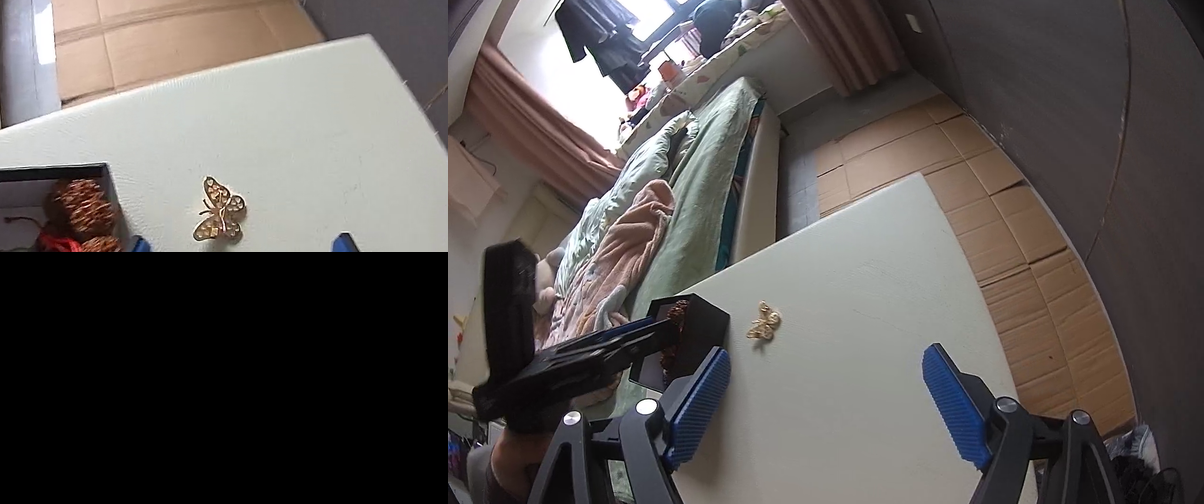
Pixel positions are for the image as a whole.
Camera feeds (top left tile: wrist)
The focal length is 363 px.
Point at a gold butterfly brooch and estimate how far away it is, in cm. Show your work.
Position in the image: (219, 218)
Opposite edges: (216, 239), (226, 187)
Apparent size = √((226 - 216)² + (239 - 187)²) = 53 px
Physical size ≈ 3.4 cm
Depth = focal length × physical size / apparent size = 363 × 3.4 / 53 = 23.3 cm
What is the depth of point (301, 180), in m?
0.252
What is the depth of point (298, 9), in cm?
100.2
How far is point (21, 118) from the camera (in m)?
0.704
